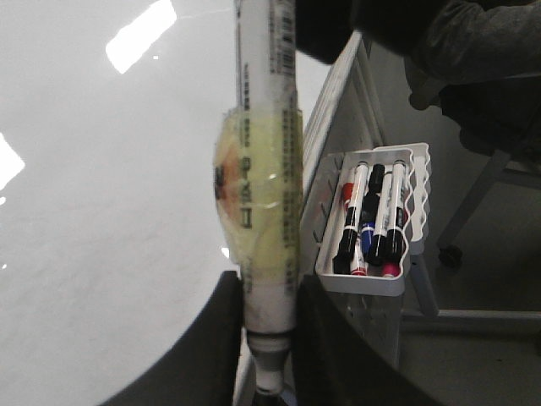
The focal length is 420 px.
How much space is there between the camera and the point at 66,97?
258 mm

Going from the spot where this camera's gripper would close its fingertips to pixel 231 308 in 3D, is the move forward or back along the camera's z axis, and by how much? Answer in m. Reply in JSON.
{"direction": "back", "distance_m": 0.025}

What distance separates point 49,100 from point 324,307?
22.8 centimetres

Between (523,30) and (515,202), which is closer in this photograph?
(523,30)

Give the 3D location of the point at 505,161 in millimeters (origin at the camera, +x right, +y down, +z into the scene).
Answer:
(469, -48, 840)

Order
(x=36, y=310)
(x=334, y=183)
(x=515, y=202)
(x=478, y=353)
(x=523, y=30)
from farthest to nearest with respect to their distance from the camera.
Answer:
(x=515, y=202) → (x=478, y=353) → (x=523, y=30) → (x=334, y=183) → (x=36, y=310)

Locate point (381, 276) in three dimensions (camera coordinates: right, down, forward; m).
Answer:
(0.108, 0.088, 0.409)

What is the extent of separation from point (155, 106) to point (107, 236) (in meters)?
0.105

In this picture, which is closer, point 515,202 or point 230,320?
point 230,320

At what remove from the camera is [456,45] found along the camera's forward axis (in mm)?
634

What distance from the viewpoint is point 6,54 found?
10.08 inches

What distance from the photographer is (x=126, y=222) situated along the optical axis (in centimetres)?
22.9

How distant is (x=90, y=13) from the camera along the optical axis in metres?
0.307

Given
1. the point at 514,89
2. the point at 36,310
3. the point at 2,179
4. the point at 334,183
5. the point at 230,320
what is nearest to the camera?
the point at 230,320

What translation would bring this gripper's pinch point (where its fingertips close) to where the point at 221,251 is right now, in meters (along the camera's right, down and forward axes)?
(-0.028, 0.005, 0.128)

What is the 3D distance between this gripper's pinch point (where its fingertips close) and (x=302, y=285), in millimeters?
17

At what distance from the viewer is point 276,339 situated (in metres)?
0.101

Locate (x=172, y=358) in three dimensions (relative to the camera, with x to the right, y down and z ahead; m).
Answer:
(-0.017, 0.030, 0.074)

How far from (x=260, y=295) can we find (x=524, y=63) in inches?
25.43

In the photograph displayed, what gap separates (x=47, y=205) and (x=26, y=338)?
0.067 metres

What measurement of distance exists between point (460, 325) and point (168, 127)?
97.8 centimetres

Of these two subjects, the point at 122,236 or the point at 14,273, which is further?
the point at 122,236

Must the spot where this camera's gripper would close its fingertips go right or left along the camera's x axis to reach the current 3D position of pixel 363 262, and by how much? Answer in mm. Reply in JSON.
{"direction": "right", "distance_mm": 94}

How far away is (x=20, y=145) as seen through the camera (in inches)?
8.98

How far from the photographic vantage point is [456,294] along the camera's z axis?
113.2 centimetres

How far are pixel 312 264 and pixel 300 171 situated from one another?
343 mm

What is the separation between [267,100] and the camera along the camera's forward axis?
9.3 centimetres
